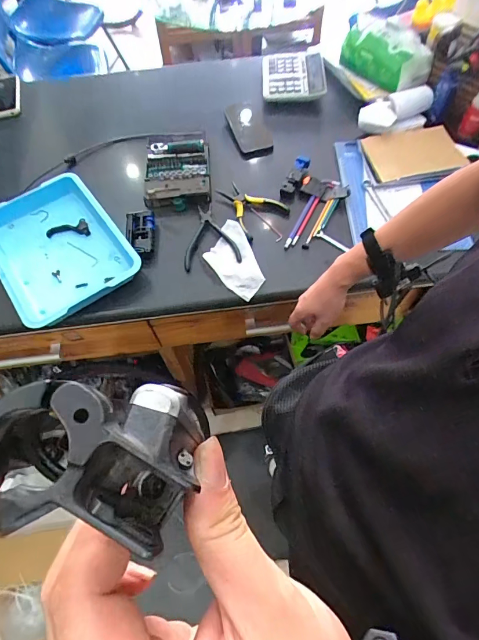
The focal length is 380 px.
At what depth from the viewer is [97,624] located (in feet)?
0.331

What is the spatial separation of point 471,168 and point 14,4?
1.903 m

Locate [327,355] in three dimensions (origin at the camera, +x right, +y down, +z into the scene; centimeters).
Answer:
(12.1, 4.8, 52.4)

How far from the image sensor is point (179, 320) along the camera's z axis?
0.786m

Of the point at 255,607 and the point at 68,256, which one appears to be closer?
the point at 255,607

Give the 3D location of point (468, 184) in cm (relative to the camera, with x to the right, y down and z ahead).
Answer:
(29.6, -17.5, 49.2)

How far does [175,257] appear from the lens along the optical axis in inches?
29.18

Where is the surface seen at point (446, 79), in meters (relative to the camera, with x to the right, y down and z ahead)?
(0.479, -0.555, 0.877)

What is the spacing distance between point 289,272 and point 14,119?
2.836ft

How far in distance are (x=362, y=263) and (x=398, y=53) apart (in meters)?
0.699

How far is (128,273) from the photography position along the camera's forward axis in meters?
0.684

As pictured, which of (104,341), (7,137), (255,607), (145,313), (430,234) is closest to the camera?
(255,607)

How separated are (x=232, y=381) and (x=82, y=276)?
0.623m

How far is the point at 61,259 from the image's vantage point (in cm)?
74.4

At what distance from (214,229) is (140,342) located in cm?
30.5

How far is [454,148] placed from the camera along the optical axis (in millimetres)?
877

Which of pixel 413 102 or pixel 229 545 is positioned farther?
pixel 413 102

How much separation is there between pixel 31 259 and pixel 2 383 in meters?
0.516

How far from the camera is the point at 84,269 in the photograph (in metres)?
0.737

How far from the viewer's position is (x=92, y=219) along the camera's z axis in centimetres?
76.4

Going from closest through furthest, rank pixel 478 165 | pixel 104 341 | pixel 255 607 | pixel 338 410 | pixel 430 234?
1. pixel 255 607
2. pixel 338 410
3. pixel 478 165
4. pixel 430 234
5. pixel 104 341

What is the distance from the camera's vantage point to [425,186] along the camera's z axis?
2.666ft

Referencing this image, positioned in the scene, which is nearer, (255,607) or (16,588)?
(255,607)
